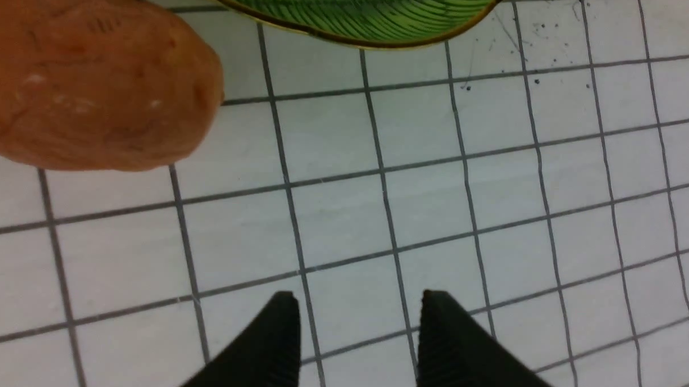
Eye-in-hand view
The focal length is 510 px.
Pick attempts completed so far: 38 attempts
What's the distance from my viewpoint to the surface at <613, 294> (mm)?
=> 299 mm
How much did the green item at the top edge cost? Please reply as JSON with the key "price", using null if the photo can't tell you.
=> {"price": null}
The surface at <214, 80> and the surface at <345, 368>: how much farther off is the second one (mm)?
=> 62 mm
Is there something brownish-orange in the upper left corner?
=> Yes, there is a brownish-orange object in the upper left corner.
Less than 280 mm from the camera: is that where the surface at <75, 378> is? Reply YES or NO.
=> YES
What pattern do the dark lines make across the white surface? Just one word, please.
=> Grid
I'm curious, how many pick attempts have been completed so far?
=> So far, 38 pick attempts have been completed.
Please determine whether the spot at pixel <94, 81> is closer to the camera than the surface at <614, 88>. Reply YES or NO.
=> YES
